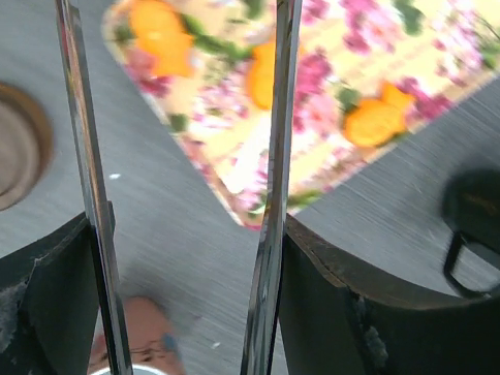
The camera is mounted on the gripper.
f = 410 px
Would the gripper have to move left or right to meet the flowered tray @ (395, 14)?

right

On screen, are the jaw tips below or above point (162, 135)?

below

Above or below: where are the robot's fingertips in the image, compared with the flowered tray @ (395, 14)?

below

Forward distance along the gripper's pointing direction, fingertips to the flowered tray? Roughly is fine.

21 cm

